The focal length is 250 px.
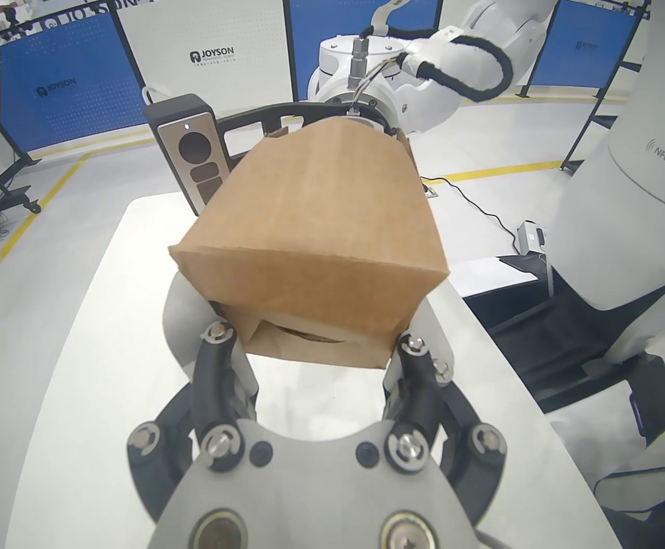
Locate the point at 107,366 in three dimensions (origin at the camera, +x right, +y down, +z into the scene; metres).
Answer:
(-0.282, 0.116, 0.318)

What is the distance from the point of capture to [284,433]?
0.271 m

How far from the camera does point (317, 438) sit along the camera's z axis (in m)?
0.267

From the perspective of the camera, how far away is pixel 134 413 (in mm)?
280

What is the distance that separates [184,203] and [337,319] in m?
0.612

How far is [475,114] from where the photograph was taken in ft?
8.625

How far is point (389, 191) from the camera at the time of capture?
90 mm

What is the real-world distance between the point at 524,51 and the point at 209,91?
121.50 inches

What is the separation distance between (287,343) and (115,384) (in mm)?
328

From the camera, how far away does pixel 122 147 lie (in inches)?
97.29

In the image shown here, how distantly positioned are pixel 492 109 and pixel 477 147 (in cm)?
115.7

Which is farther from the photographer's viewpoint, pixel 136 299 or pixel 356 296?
pixel 136 299

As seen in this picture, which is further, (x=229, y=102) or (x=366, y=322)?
(x=229, y=102)

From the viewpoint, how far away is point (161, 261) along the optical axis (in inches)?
17.59

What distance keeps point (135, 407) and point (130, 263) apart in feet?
0.897

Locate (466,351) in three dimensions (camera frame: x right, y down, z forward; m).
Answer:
(0.202, 0.097, 0.330)

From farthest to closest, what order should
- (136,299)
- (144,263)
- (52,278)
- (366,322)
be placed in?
(52,278) → (144,263) → (136,299) → (366,322)

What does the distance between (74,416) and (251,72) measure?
3.111m

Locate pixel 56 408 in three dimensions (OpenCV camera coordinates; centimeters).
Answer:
(-32.4, 16.0, 28.0)

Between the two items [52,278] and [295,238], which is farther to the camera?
[52,278]

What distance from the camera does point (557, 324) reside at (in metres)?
0.592

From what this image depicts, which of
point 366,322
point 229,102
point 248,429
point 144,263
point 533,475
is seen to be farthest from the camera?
point 229,102

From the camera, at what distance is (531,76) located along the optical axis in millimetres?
3004
